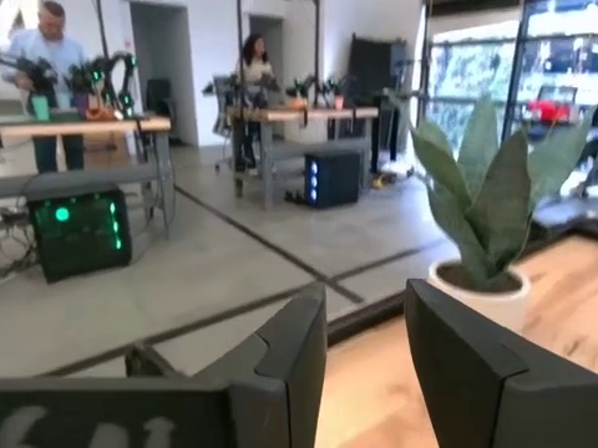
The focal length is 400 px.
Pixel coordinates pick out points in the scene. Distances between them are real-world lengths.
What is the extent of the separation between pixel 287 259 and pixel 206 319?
73.5 cm

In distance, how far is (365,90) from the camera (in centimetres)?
373.5

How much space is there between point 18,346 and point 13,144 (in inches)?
49.48

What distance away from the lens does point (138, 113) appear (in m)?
2.68

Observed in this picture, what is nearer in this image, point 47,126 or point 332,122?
point 47,126

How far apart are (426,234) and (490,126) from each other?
8.653 ft

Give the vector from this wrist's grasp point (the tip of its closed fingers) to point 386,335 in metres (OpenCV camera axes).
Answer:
(0.074, 0.096, 0.307)

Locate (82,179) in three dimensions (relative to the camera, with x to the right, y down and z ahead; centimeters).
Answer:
(-120.1, -24.6, 233.2)

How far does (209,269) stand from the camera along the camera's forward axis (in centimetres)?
240.1

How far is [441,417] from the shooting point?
0.08 meters

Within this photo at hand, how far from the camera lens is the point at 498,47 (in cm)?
431.9

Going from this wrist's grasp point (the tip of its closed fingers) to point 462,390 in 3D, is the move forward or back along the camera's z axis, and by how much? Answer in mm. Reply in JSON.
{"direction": "back", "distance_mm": 39}

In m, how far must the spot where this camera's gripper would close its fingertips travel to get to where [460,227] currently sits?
0.27

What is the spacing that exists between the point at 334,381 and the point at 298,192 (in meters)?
3.30

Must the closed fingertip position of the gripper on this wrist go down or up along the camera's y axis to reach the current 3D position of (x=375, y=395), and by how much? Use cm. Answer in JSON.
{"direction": "down", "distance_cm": 12.4}

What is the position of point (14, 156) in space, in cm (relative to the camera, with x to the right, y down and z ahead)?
(-165.4, -39.5, 245.8)

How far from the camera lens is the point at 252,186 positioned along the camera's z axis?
13.049 ft

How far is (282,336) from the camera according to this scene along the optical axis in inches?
2.87

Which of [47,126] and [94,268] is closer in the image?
[47,126]

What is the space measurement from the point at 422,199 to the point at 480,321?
3801 millimetres

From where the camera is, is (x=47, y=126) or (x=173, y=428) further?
(x=47, y=126)

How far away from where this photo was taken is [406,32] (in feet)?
15.80

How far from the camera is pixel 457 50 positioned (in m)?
4.64

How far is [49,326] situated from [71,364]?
355 mm

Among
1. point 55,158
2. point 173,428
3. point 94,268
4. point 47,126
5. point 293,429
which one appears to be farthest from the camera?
point 55,158

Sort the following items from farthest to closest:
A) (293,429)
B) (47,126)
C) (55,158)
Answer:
(55,158) → (47,126) → (293,429)

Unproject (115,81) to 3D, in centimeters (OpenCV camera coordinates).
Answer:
(-120.8, -94.2, 275.2)
